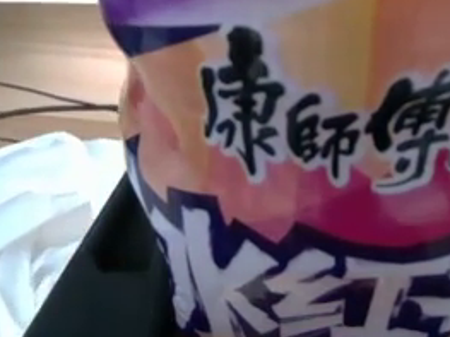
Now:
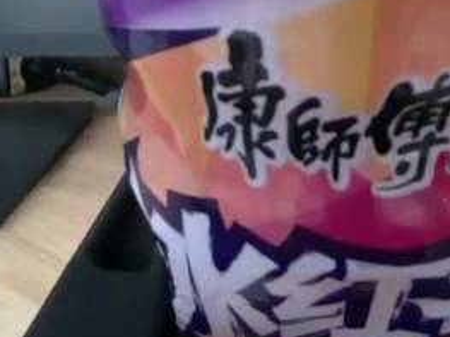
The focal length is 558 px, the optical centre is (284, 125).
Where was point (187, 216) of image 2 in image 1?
on the gripper
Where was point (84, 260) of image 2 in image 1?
on the gripper
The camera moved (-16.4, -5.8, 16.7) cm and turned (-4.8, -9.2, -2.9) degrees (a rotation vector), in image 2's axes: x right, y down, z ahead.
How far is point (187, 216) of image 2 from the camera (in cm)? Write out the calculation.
In image 1: it moves with the camera, so can't triangulate
Depth ≈ 6.8 cm
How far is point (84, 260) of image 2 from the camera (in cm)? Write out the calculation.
In image 1: it moves with the camera, so can't triangulate
Depth ≈ 8.1 cm
